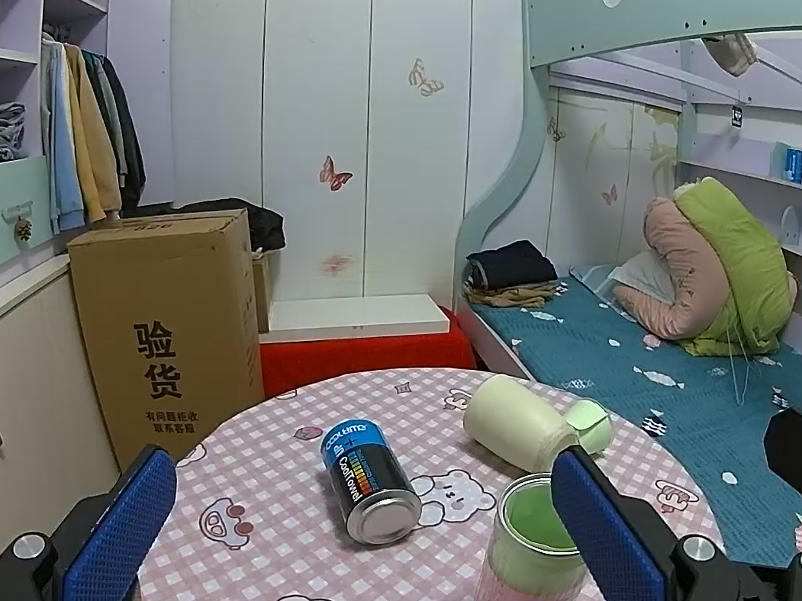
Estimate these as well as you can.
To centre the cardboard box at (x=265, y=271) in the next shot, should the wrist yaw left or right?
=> left
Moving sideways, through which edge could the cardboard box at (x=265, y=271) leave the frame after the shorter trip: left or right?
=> left
